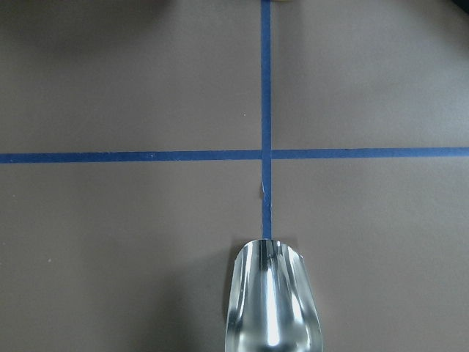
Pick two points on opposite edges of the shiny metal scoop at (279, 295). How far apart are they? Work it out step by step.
True span: about 8.7 cm
Edges: (230, 295), (312, 295)
Span in the image = 312 - 230 = 82 px
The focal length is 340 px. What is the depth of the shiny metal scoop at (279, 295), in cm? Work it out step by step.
Distance from the camera = focal length * true span / span in the image = 340 * 8.7 / 82 = 36.1 cm
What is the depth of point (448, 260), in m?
0.383
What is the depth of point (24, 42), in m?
0.347
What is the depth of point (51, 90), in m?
0.350
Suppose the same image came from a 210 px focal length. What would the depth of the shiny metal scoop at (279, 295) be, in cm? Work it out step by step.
Distance from the camera = focal length * true span / span in the image = 210 * 8.7 / 82 = 22.3 cm
